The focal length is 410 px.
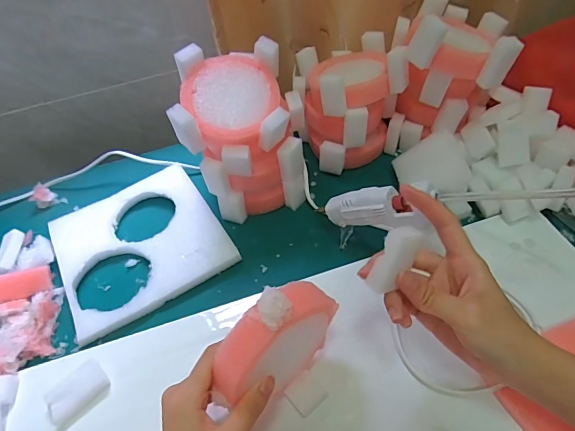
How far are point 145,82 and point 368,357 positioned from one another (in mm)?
531

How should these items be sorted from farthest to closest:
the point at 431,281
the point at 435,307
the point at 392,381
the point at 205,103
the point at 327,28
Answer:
the point at 327,28 > the point at 205,103 > the point at 392,381 > the point at 431,281 > the point at 435,307

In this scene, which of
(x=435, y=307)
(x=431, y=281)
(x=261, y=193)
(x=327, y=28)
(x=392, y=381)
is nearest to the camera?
(x=435, y=307)

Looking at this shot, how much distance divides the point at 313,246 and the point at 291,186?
2.85 inches

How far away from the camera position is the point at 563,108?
0.483 m

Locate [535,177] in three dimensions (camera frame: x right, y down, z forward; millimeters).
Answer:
(257, -39, 423)

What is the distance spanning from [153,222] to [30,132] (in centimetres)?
32.8

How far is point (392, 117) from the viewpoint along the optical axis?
0.516m

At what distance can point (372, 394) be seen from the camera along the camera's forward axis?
0.338 metres

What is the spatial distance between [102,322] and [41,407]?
0.084m

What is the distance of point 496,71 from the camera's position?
41.5 centimetres

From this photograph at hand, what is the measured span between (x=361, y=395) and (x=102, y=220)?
0.352 metres

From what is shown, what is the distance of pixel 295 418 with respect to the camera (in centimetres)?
33.2

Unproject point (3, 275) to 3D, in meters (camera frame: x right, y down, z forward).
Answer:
(-0.300, 0.064, 0.432)

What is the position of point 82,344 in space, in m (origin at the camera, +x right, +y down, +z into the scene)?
(-0.200, 0.126, 0.399)

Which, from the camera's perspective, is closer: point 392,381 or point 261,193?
point 392,381

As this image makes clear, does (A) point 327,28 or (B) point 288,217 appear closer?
(B) point 288,217

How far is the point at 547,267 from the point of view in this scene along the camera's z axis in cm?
39.5

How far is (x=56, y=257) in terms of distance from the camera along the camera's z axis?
46.0cm

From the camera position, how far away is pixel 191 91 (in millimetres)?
411

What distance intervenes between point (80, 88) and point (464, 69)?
54.8 cm

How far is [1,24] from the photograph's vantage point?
55.2cm

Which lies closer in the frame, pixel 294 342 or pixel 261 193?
pixel 294 342
